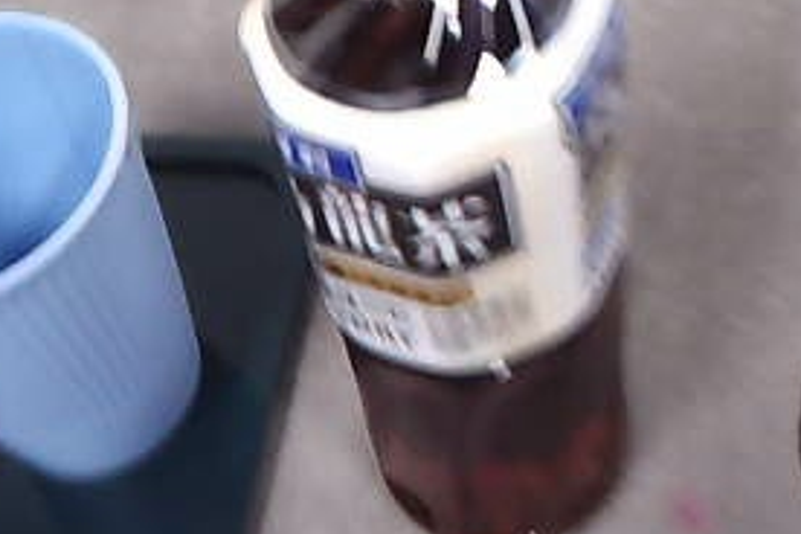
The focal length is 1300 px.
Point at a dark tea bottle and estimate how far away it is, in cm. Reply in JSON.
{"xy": [433, 39], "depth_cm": 19.2}
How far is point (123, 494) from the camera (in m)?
0.336
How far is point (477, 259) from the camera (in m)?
0.217
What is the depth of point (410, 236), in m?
0.212
